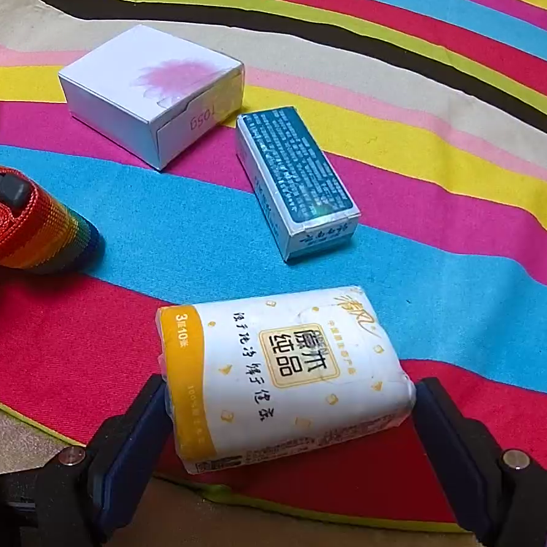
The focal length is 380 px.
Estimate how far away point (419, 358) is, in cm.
14.6
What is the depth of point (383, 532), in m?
0.11
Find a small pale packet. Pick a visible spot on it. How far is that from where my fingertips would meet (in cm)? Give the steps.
Where the fingertips would meet: at (296, 384), depth ~ 12.9 cm
Small pale packet: at (270, 376), depth ~ 10.4 cm
Ahead = object depth - fingertip depth = 10.4 - 12.9 = -2.5 cm
Right of the fingertips ~ -0.7 cm
Down from the fingertips ~ -0.9 cm
Total distance = sqrt(ahead**2 + right**2 + down**2) = sqrt((-2.5)**2 + (-0.7)**2 + (-0.9)**2) = 2.7 cm
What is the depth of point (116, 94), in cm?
15.3
